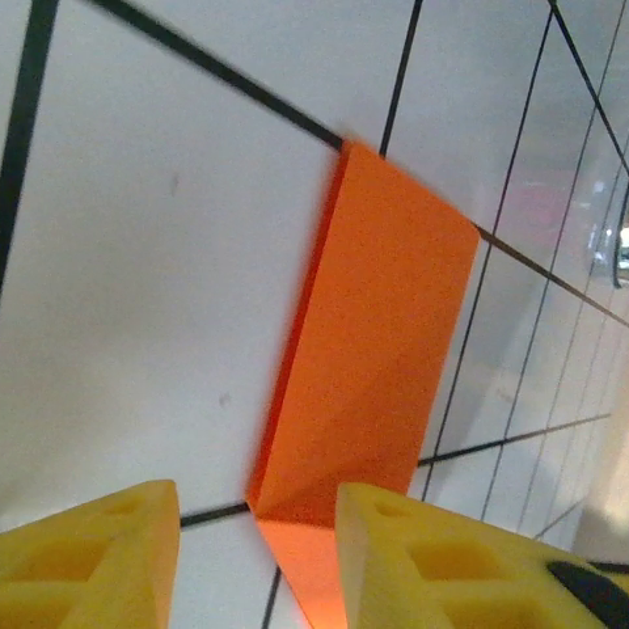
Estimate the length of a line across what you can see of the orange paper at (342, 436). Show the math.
Real size ≈ 13.8 cm
Edges: (298, 600), (413, 179)
Apparent size = √((413 - 298)² + (600 - 179)²) = 436 px
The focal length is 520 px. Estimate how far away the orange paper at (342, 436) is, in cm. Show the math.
Distance from the camera = focal length × real size / apparent size = 520 × 13.8 / 436 = 16.5 cm
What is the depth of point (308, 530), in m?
0.156
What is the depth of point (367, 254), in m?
0.151
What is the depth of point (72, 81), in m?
0.084
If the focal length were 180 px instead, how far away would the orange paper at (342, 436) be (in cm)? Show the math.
Distance from the camera = focal length × real size / apparent size = 180 × 13.8 / 436 = 5.7 cm
